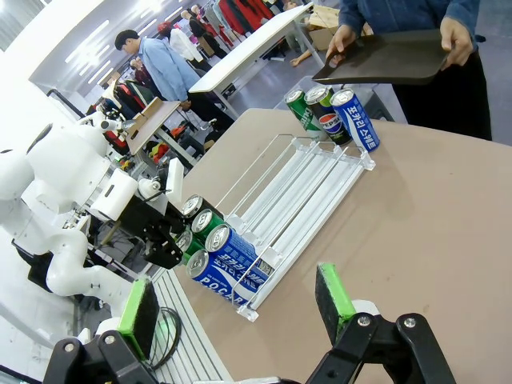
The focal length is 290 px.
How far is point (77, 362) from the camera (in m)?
0.073
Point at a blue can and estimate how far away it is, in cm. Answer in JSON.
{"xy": [346, 103], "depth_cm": 49.8}
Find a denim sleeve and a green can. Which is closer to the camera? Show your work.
Denim sleeve: at (350, 16), depth ≈ 69.5 cm
Green can: at (296, 102), depth ≈ 62.5 cm
Depths: 62.5 < 69.5
Closer: green can
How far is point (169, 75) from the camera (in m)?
2.285
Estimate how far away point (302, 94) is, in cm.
61.9
